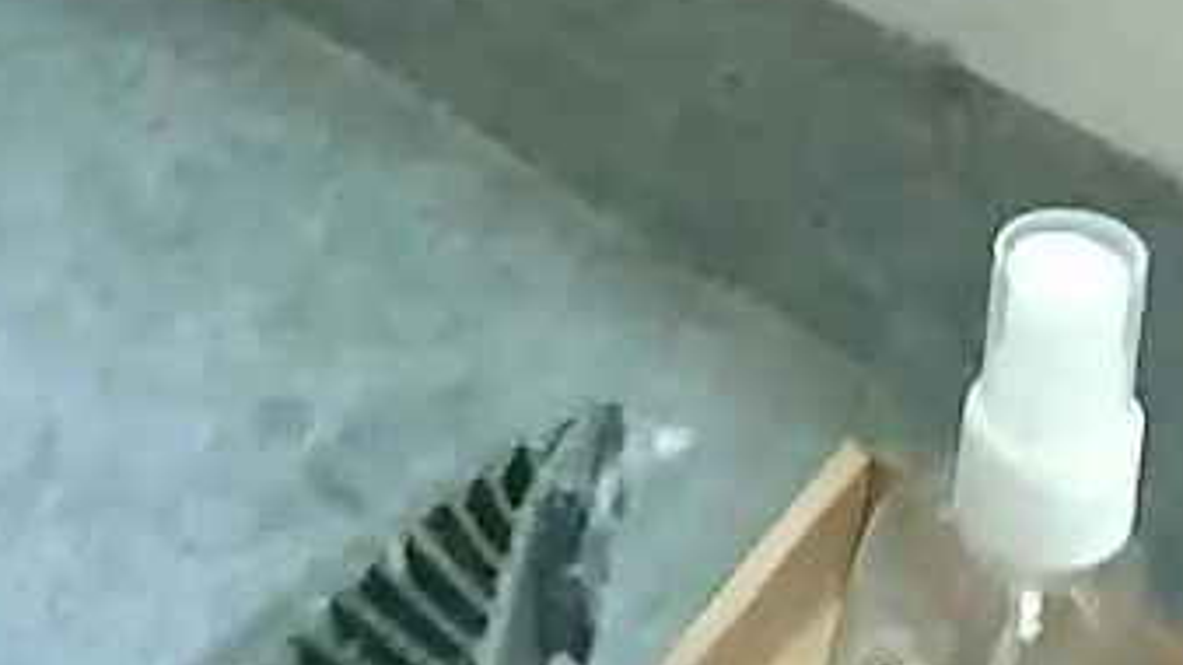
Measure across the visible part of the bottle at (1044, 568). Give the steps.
Real size ≈ 3.8 cm
Edge pixels: (888, 498), (1143, 613)
Size in the image = √((1143 - 888)² + (613 - 498)²) = 280 px
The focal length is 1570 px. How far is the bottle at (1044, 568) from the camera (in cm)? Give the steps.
Distance from the camera = focal length · real size / size in the image = 1570 · 3.8 / 280 = 21.3 cm
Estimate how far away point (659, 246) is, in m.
0.357
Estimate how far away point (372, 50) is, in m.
0.386
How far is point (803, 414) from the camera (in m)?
0.333
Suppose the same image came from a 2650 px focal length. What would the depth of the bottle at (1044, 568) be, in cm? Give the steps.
Distance from the camera = focal length · real size / size in the image = 2650 · 3.8 / 280 = 36.0 cm
